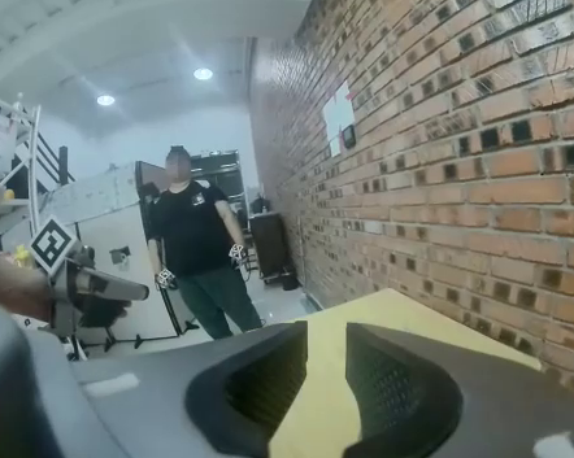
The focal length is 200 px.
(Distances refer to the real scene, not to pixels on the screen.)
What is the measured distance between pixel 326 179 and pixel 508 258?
40.34 inches

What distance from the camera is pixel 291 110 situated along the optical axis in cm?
161.7

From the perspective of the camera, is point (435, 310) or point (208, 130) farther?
point (208, 130)

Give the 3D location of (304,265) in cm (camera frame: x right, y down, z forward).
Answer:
(18.9, 40.8, 217.5)

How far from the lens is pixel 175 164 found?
127.8 cm

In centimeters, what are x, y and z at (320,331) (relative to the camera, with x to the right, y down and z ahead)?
(9.5, 32.5, 57.4)

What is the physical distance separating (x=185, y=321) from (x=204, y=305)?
1.009 meters

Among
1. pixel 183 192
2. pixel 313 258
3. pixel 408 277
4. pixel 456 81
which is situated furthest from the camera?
pixel 313 258

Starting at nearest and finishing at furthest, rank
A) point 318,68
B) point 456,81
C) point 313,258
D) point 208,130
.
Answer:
1. point 456,81
2. point 318,68
3. point 313,258
4. point 208,130

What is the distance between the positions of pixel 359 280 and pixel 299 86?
4.769ft

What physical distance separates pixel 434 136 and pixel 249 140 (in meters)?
5.663

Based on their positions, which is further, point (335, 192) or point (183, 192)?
point (183, 192)

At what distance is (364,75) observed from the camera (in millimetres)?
620

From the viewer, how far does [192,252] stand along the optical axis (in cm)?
126.5

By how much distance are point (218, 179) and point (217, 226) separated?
4.728 m

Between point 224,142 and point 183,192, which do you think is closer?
point 183,192

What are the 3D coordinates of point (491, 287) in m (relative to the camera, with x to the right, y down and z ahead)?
(0.491, 0.150, 0.312)

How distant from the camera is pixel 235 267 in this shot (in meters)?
1.354

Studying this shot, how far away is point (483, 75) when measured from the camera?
226 mm

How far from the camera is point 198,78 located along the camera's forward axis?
4607 mm

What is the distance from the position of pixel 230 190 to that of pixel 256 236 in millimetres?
3345

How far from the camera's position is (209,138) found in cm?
521.7

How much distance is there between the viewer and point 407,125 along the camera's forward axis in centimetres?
49.5
